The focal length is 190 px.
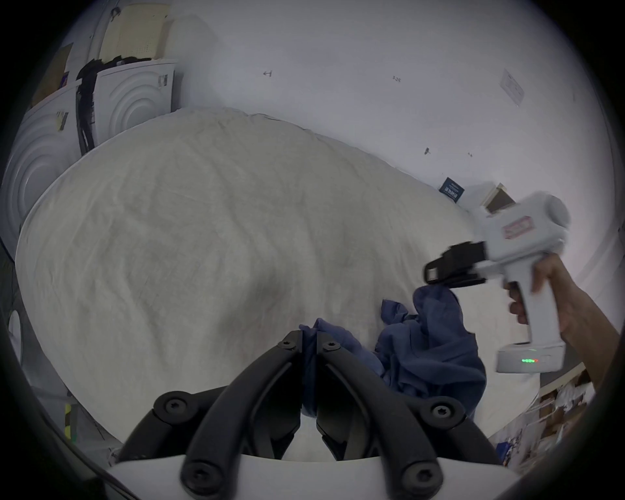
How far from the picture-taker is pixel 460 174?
0.87 metres

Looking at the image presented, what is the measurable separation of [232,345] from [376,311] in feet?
0.63

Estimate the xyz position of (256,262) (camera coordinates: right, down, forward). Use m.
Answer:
(-0.073, 0.015, 0.234)

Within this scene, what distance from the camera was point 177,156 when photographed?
33.4 cm

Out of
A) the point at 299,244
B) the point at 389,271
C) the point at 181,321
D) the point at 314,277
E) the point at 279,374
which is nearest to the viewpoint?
the point at 279,374

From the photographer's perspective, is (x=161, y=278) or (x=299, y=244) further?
(x=299, y=244)

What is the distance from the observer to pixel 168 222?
0.22 metres

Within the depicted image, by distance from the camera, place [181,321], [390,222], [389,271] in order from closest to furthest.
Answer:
1. [181,321]
2. [389,271]
3. [390,222]

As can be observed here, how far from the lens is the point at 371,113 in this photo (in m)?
0.77

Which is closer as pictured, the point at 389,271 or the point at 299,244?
the point at 299,244

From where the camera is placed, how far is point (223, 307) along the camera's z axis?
0.18 meters

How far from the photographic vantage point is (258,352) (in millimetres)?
168

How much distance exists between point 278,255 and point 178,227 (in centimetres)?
15.8

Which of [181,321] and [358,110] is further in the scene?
[358,110]

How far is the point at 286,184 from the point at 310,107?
0.76 m

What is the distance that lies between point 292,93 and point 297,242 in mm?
954

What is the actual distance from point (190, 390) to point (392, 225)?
467 millimetres

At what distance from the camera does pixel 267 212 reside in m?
0.30

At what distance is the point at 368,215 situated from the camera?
40.3 centimetres

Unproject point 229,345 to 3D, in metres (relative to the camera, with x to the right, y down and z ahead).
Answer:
(-0.085, 0.097, 0.162)

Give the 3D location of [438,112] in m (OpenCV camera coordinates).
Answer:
(0.685, -0.756, 0.661)

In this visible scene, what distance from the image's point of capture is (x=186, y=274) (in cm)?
19.1

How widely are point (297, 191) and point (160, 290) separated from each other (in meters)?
0.30
